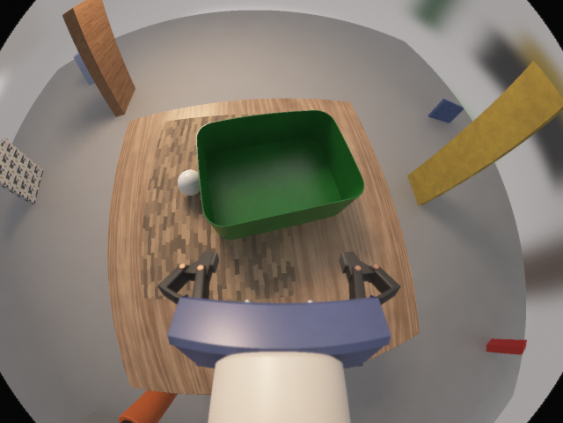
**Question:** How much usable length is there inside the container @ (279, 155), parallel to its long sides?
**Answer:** approximately 11.7 in

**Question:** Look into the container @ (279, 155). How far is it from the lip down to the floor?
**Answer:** approximately 4.2 in

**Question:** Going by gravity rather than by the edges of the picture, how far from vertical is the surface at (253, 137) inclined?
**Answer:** approximately 0 degrees

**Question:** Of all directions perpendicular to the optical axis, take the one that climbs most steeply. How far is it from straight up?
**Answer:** approximately 70 degrees

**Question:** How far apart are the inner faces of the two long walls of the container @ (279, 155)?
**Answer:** approximately 8.7 in

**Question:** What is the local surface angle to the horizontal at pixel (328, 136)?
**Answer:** approximately 90 degrees

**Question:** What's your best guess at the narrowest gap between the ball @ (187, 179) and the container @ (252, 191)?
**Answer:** approximately 0.3 in

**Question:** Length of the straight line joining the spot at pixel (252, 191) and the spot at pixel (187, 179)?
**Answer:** approximately 5.8 in

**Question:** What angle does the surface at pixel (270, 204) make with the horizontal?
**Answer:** approximately 0 degrees

